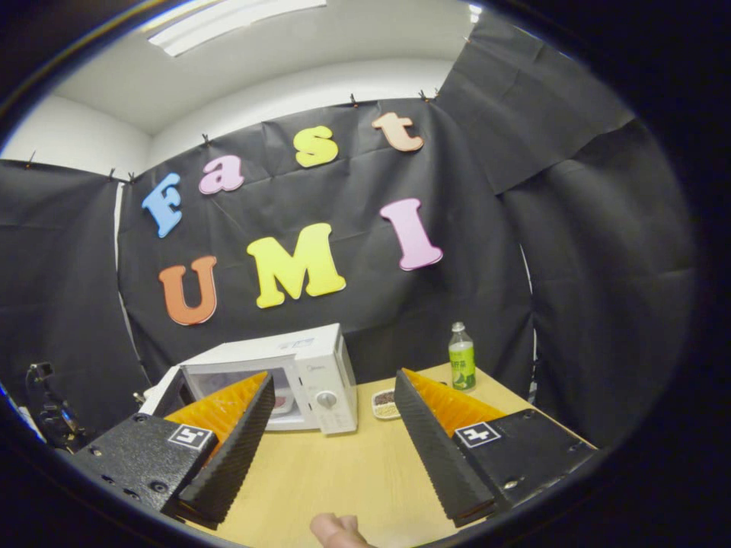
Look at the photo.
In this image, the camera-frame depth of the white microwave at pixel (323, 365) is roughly 42.3 centimetres.
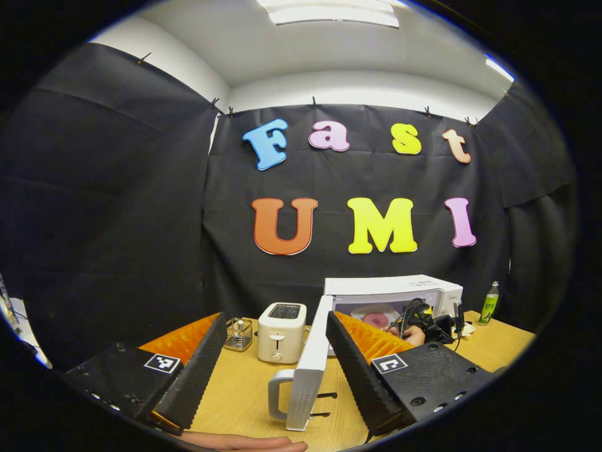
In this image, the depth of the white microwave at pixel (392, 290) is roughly 45.8 centimetres.
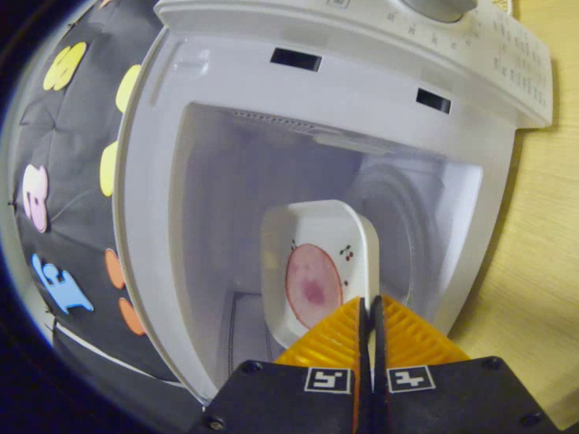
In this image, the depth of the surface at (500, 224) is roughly 13.6 centimetres.
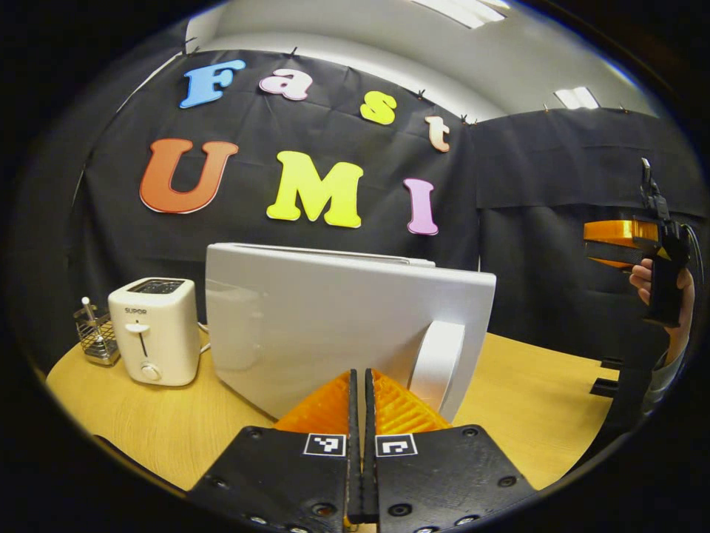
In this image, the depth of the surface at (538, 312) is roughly 83.2 centimetres.
